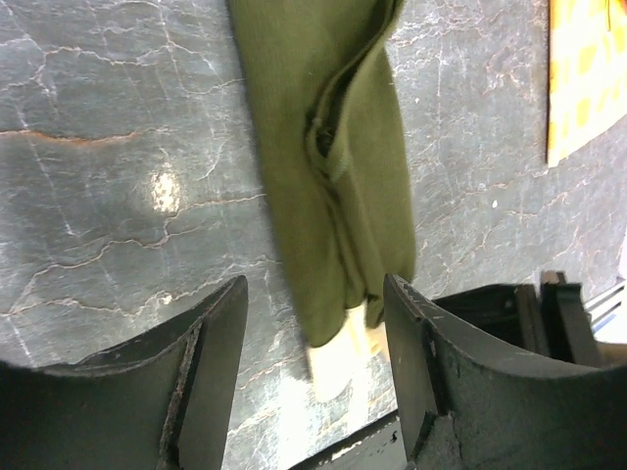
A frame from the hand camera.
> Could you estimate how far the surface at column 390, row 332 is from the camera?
5.2 in
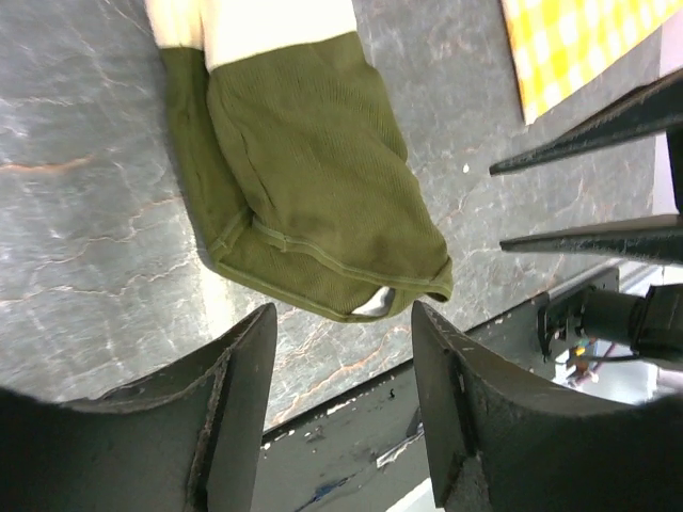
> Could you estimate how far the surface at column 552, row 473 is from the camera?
2.0 in
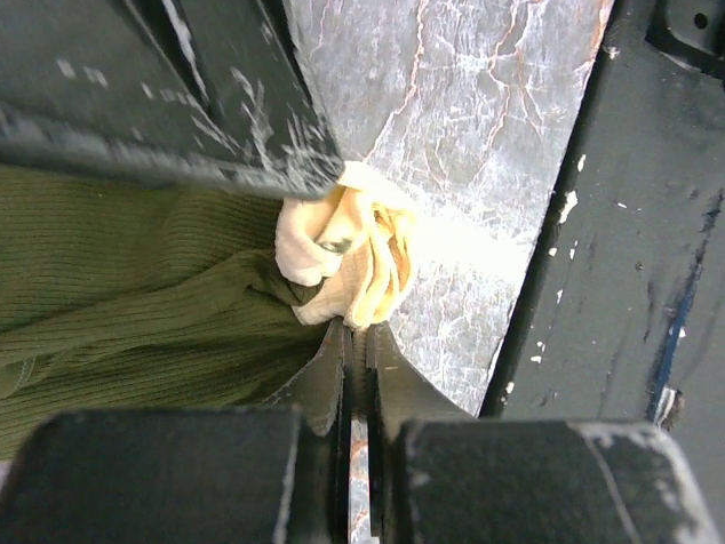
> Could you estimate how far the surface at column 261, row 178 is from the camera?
3.1 in
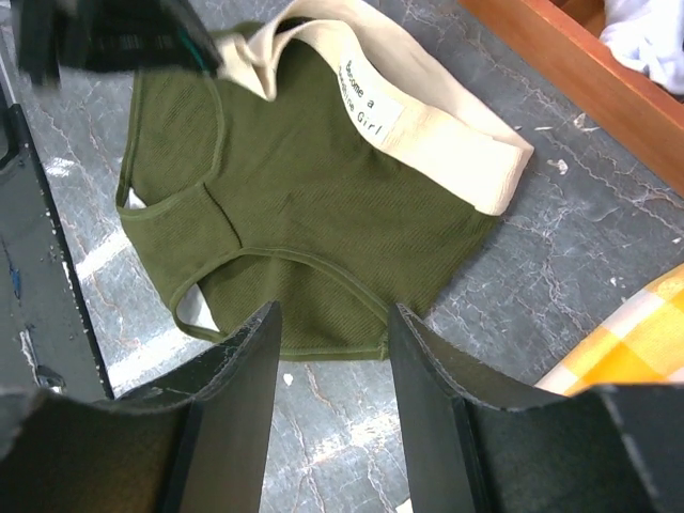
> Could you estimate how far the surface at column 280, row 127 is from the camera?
11.2 in
